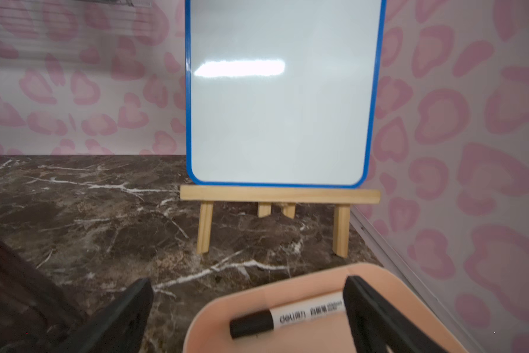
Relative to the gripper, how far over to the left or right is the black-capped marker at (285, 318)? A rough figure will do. 4 cm to the right.
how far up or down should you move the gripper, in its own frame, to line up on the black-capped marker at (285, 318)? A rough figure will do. 10 cm down.
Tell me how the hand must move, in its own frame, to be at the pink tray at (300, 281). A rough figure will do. 5 cm to the right; 7 cm down; 6 cm forward.
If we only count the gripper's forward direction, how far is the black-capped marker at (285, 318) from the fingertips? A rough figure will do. 5 cm.
